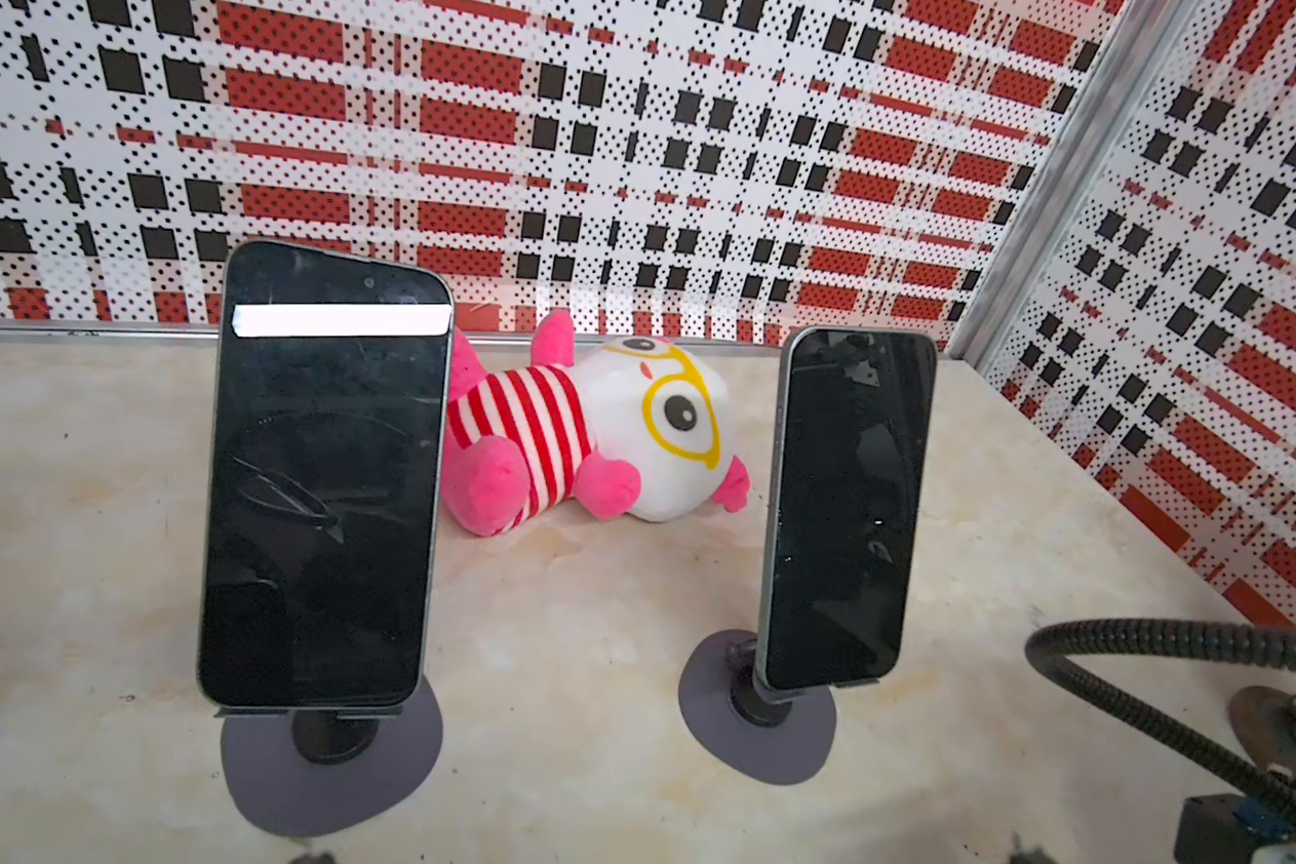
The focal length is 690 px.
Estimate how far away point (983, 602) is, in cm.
46.3
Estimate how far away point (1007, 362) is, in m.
0.78
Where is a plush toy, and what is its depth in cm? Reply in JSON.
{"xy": [602, 433], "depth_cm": 39.1}
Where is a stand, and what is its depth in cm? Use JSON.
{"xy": [315, 767], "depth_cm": 28.3}
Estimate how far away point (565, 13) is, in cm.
47.3
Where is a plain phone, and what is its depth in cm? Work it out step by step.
Location: (336, 335)
Edge pixels: (302, 708), (342, 255)
Apparent span = √((342 − 302)² + (708 − 255)²) = 455 px
Physical span ≈ 14.5 cm
Distance = focal length × physical span / apparent span = 690 × 14.5 / 455 = 22.0 cm
